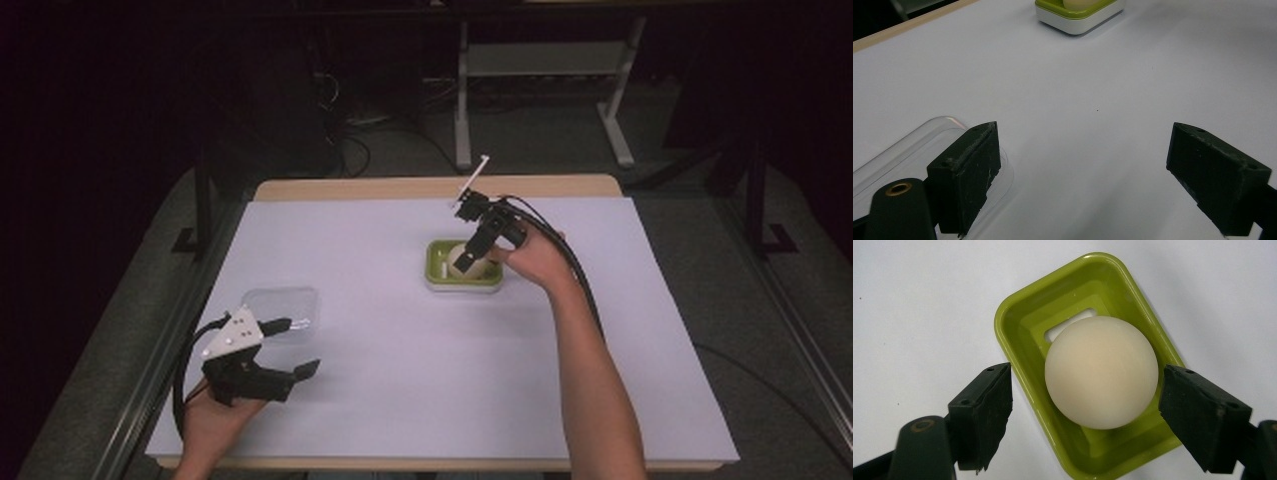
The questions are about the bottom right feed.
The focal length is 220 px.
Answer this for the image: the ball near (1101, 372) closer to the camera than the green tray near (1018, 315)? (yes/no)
Yes.
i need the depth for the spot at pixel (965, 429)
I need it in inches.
2.6 inches.
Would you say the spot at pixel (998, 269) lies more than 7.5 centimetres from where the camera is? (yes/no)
Yes.
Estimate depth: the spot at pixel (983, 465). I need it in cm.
7.0 centimetres.
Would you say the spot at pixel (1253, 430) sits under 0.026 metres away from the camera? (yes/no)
No.
